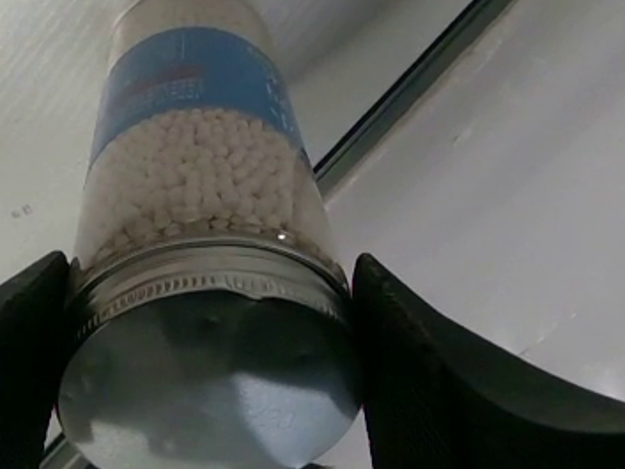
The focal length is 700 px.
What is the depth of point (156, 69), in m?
0.178
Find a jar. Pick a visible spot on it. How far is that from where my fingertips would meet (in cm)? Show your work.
Where the fingertips would meet: pixel (209, 261), depth ≈ 14.9 cm
Jar: pixel (211, 381), depth ≈ 11.7 cm
Ahead = object depth - fingertip depth = 11.7 - 14.9 = -3.2 cm
Right of the fingertips ≈ 0.2 cm
Down from the fingertips ≈ 1.7 cm
Straight-line distance = √(ahead² + right² + down²) = √((-3.2)² + 0.2² + 1.7²) = 3.6 cm
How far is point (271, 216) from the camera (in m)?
0.129
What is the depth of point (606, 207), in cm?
30.3
